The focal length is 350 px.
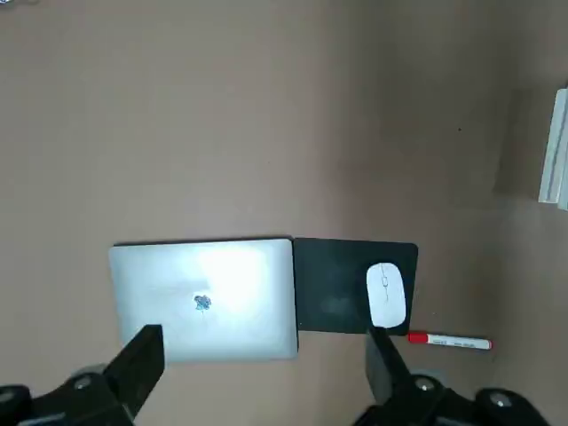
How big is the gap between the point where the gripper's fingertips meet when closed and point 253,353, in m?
0.474

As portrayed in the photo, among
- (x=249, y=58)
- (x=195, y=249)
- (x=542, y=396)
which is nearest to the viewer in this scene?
(x=249, y=58)

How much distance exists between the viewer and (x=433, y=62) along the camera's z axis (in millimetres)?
517

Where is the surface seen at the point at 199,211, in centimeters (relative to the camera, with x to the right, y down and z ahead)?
(-14.1, -1.0, 56.3)

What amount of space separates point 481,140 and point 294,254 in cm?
34.5

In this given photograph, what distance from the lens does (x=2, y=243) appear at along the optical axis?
57.9cm

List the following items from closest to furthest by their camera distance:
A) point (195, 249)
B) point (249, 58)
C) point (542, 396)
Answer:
point (249, 58), point (195, 249), point (542, 396)

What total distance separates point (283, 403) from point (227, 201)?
37.5 centimetres

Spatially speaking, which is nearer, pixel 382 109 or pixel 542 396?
pixel 382 109

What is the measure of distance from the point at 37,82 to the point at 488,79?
698 mm

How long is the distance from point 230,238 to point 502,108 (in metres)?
0.473

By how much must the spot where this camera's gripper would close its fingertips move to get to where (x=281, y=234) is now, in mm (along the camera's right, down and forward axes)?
(2, -23, 410)

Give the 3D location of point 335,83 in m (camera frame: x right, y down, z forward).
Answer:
(0.076, -0.205, 0.526)

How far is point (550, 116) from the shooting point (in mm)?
526

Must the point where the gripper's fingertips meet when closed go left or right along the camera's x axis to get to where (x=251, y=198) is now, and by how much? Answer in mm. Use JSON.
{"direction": "left", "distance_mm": 46}

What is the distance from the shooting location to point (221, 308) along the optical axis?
1.897 ft

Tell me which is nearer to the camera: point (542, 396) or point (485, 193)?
point (485, 193)

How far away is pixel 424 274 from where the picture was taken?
571 millimetres

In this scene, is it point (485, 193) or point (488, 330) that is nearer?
point (485, 193)

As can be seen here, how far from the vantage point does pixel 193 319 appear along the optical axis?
0.583 meters

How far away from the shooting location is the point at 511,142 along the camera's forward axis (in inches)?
21.00

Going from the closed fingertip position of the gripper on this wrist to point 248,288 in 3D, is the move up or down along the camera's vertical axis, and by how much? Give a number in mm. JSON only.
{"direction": "down", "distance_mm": 67}

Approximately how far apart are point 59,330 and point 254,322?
34.7cm

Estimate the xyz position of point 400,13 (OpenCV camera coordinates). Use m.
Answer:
(0.171, -0.304, 0.507)

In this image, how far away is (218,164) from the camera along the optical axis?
55.0 cm

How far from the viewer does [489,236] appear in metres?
0.558

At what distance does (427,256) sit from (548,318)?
0.236 meters
